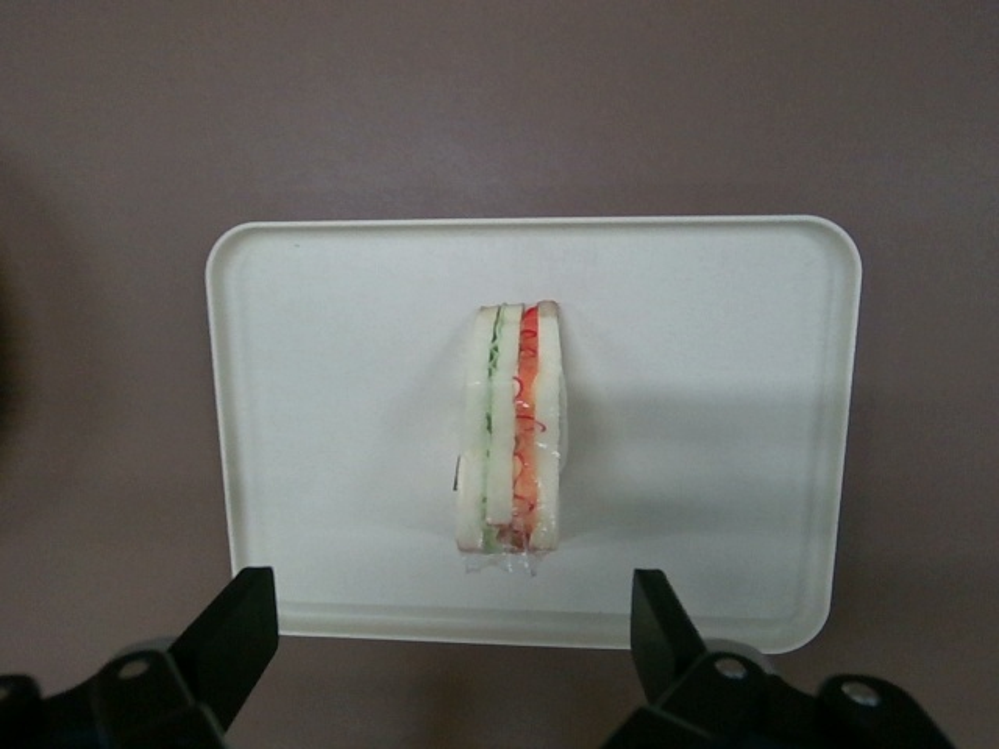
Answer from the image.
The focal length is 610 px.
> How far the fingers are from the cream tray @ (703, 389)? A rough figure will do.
Approximately 0.24 m.
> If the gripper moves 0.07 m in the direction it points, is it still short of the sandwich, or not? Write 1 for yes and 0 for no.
1
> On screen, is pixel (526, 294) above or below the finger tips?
Above.
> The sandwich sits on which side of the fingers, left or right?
Right.
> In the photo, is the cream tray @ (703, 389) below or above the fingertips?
Above.
